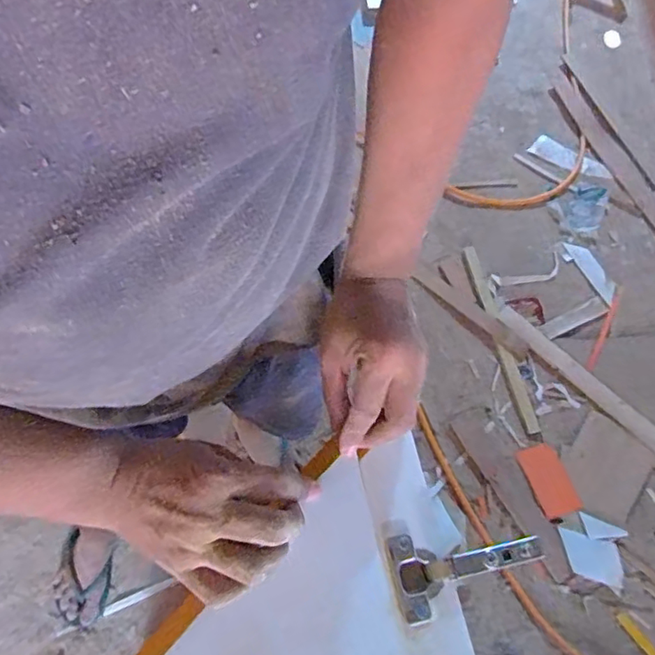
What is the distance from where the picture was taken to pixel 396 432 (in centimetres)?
41.7

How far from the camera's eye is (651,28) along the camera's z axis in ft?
6.519

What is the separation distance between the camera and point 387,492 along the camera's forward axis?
0.437 meters

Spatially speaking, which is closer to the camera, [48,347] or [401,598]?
[48,347]

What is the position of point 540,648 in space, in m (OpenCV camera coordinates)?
(0.447, 0.672, 1.153)

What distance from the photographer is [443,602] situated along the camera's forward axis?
1.334ft

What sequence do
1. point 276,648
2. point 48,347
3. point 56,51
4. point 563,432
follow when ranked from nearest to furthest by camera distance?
1. point 56,51
2. point 48,347
3. point 276,648
4. point 563,432

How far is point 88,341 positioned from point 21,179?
2.82 inches

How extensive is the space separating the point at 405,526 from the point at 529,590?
95.1 centimetres

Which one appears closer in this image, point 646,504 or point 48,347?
point 48,347

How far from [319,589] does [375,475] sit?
0.094 metres

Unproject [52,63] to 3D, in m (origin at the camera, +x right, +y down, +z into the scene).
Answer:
(-0.078, -0.075, 0.157)

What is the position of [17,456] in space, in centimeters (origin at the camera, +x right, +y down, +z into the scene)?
(-18.6, 7.7, 32.9)

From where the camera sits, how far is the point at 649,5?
81.37 inches

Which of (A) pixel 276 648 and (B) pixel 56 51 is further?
(A) pixel 276 648

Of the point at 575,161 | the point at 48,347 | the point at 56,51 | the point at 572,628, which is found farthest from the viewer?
the point at 575,161

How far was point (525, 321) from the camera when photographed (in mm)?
1431

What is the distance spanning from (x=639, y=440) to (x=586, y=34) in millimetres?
1339

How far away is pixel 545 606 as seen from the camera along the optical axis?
118.4 centimetres

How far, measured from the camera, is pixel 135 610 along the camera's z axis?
3.805 ft

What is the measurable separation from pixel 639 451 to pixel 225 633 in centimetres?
123.6

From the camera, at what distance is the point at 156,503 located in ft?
1.184

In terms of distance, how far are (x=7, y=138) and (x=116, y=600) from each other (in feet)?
3.892
